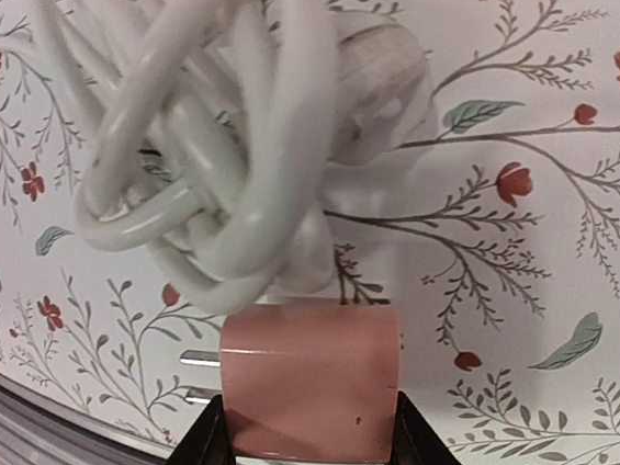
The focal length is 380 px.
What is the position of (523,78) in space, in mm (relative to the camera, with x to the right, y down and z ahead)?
(61, -43, 89)

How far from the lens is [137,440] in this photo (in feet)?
0.49

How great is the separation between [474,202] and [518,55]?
0.04 m

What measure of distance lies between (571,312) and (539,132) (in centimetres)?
5.7

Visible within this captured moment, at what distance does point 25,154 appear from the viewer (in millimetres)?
134

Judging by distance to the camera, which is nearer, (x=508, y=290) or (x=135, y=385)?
(x=508, y=290)

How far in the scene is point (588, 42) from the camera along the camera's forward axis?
8.1 centimetres

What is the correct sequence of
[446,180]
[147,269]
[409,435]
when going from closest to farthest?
[409,435] → [446,180] → [147,269]

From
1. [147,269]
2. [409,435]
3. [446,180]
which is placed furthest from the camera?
[147,269]

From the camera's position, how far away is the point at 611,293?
9.3 centimetres

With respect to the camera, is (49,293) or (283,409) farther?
(49,293)

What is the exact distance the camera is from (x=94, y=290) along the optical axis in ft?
0.45

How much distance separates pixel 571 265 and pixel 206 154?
0.347 ft

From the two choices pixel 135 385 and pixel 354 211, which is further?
pixel 135 385

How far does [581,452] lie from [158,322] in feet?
0.57

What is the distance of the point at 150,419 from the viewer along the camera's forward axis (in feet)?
0.47

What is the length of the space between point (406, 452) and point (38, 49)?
7.86 inches

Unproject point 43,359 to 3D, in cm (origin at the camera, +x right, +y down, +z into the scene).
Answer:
(-14.1, 6.9, 15.7)

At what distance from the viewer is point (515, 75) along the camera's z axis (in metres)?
0.09

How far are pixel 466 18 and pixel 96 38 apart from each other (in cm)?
13.0

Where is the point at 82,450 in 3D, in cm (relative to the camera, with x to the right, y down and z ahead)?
(-13.7, 13.4, 17.3)

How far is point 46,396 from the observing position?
0.540 ft

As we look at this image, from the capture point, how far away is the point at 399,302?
109mm
